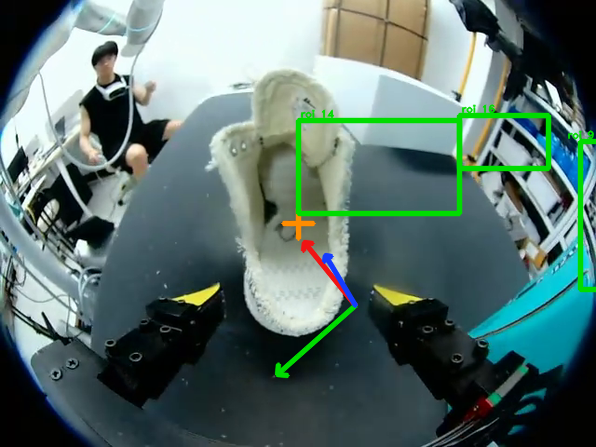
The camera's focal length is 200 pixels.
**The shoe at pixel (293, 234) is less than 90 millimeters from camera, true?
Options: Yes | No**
No

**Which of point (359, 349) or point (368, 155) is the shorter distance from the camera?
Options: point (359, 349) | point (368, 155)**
point (359, 349)

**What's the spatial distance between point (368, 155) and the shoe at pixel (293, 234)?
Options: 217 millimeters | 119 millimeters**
217 millimeters

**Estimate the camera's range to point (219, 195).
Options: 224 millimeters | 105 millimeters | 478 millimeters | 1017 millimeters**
224 millimeters

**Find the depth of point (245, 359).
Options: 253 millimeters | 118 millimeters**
118 millimeters

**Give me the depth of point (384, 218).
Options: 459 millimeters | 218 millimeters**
218 millimeters

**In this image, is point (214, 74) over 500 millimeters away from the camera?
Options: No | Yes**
Yes

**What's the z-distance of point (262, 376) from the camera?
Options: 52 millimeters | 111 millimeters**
111 millimeters

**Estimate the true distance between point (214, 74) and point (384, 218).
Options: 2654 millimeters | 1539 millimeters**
1539 millimeters

